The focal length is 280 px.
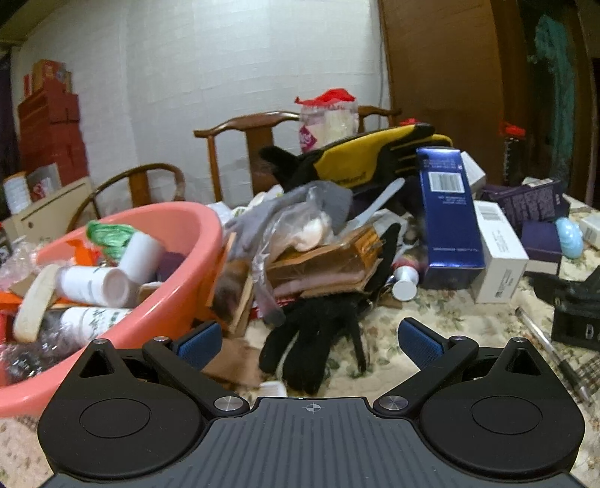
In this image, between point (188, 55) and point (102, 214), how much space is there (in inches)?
38.41

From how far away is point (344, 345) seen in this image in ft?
0.767

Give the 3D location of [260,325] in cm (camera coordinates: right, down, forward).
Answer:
(-4.9, 7.0, 26.7)

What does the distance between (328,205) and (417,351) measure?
9.74 inches

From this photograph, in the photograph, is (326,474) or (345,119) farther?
(345,119)

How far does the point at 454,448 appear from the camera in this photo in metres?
0.041

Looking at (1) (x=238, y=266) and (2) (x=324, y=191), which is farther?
(2) (x=324, y=191)

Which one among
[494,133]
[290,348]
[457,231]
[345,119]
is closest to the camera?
[290,348]

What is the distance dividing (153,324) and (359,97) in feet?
5.017

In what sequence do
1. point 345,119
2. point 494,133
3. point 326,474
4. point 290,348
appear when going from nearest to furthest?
1. point 326,474
2. point 290,348
3. point 345,119
4. point 494,133

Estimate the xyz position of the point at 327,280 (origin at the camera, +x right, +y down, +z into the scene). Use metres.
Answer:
(0.015, 0.022, 0.241)

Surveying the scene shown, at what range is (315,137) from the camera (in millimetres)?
550

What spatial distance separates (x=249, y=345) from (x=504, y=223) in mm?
290

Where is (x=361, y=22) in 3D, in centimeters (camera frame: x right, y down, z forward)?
(28.2, -128.1, 113.8)

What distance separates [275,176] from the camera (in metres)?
0.322

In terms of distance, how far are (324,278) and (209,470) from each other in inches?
8.12

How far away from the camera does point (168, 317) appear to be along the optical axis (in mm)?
147

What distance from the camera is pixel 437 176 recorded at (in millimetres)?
286

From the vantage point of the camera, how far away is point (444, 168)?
0.290 meters

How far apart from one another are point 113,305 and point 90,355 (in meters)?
0.142

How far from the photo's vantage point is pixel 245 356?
222 millimetres

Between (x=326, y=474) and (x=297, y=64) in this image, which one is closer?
(x=326, y=474)

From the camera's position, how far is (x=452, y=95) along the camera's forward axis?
902 mm
